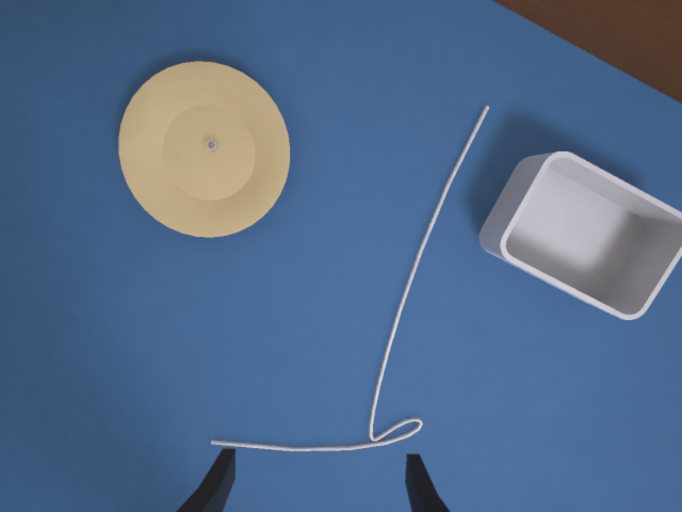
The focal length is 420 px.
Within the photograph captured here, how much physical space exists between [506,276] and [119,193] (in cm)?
39.7

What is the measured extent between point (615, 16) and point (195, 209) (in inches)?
44.09

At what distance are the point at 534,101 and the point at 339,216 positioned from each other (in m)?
0.216

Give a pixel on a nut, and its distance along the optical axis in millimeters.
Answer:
(215, 146), 397 millimeters

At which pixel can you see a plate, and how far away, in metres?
(182,156), 0.404 metres

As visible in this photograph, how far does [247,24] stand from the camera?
38.9 cm

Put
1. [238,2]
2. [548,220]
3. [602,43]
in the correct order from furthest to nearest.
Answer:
[602,43]
[548,220]
[238,2]

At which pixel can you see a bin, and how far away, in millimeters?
(585, 233), 417 millimeters

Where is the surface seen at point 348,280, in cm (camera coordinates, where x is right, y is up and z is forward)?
(0.8, -2.4, 42.7)

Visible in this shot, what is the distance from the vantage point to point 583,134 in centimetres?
40.5

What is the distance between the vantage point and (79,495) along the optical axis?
1.525ft

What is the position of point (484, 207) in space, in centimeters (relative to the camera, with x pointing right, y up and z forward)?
(14.3, 4.8, 41.6)

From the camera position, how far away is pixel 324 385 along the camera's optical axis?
445mm

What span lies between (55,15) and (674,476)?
78.9cm

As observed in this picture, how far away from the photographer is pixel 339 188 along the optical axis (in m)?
0.413

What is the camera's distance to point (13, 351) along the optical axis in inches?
17.26

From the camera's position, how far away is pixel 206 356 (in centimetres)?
44.0

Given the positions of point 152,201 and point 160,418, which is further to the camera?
point 160,418

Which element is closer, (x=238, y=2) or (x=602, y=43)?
(x=238, y=2)

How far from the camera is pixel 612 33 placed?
3.286ft
